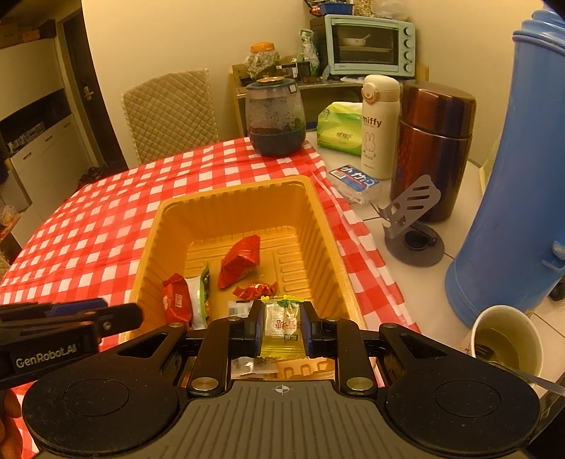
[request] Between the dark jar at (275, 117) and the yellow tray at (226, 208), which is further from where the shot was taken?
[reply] Probably the dark jar.
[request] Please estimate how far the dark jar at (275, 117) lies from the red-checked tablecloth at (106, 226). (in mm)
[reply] About 403 mm.
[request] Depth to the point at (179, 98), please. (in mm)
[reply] I'd say 1001 mm.
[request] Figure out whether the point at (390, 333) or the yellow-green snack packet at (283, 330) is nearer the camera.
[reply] Going with the point at (390, 333).
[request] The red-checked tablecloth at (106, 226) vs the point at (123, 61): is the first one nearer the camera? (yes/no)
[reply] yes
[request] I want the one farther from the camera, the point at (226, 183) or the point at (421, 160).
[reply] It's the point at (226, 183).
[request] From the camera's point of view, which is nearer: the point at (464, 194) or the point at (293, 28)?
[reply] It looks like the point at (464, 194) is nearer.
